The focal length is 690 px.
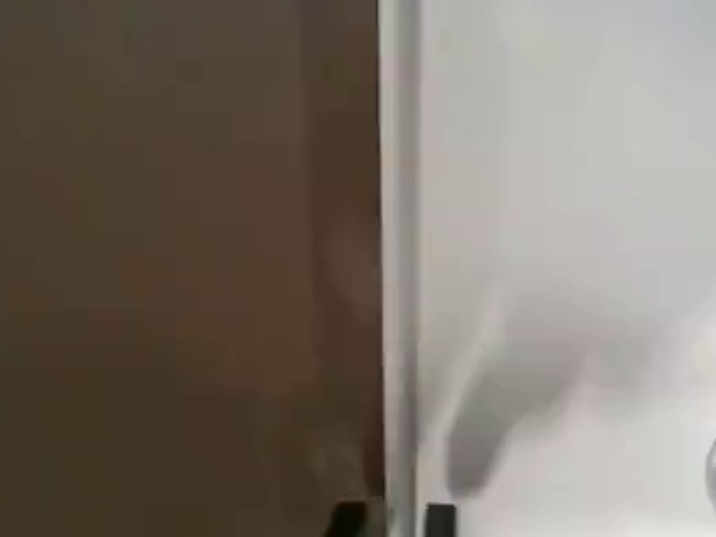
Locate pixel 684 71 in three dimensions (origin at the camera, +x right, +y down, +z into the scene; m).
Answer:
(0.059, -0.036, 0.120)

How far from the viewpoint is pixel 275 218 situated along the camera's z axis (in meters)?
0.144

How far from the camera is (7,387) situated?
0.501 ft

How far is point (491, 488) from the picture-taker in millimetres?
148

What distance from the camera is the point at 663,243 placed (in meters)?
0.129

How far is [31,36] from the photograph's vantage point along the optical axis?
5.12 inches

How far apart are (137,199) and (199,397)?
0.046m

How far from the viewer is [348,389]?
15.7cm

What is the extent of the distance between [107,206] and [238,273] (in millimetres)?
28

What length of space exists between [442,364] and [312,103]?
0.058 metres

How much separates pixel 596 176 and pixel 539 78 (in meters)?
0.021

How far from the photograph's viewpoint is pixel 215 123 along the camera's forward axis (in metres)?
0.137

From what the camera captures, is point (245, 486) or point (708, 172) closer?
point (708, 172)

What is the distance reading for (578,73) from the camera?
123mm

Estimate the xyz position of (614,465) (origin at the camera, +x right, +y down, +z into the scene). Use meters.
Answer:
(0.056, 0.043, 0.143)

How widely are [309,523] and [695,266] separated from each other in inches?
4.29

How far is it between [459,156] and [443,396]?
50 mm

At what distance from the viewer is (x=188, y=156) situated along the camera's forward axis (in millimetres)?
139

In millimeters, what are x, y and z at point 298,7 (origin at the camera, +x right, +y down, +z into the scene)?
(-10, -47, 130)

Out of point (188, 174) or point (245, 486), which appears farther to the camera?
point (245, 486)

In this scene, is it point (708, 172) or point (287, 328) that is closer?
point (708, 172)
